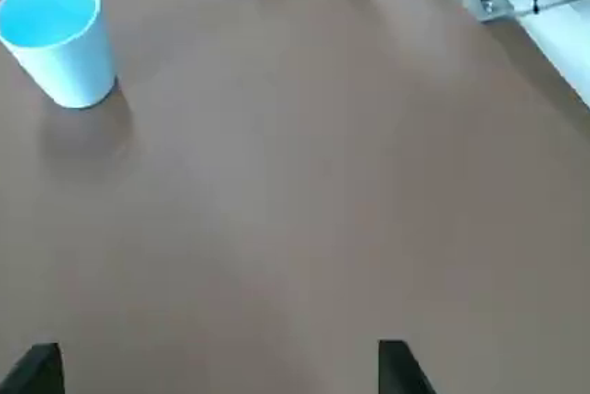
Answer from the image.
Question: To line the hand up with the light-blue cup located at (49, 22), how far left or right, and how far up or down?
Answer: You'd go 16 cm to the left and 13 cm up.

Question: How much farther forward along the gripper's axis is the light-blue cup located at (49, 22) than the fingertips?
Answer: 29 cm along the approach axis.

